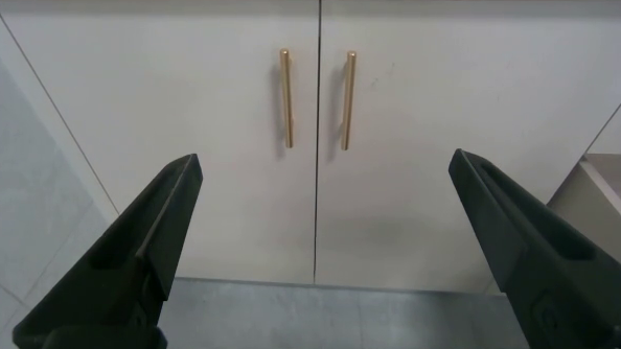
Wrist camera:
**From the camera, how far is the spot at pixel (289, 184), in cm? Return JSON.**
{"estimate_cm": 55.3}

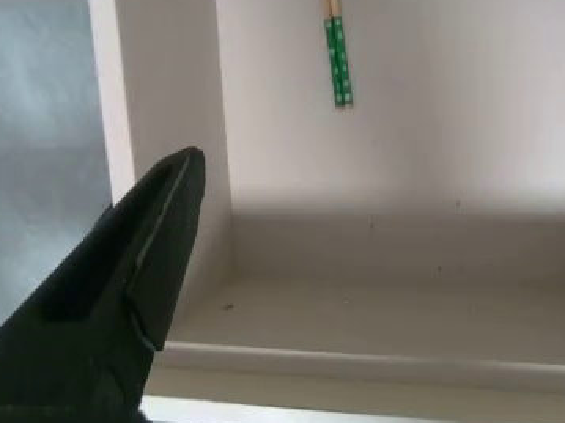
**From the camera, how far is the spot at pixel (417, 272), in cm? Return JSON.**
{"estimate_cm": 44.4}

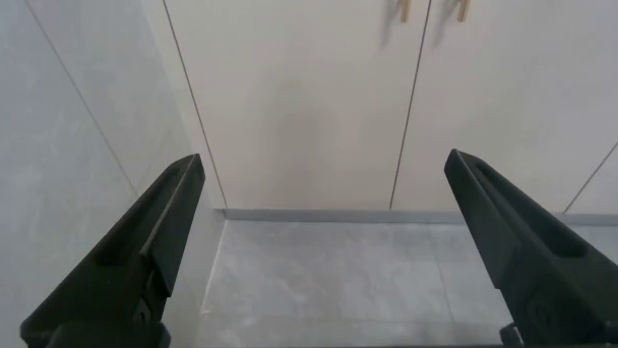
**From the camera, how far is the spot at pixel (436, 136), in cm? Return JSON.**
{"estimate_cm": 63.0}

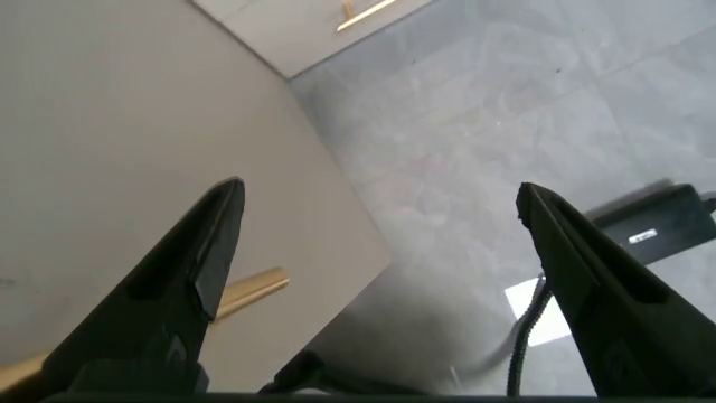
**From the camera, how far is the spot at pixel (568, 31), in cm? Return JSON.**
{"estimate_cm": 65.6}

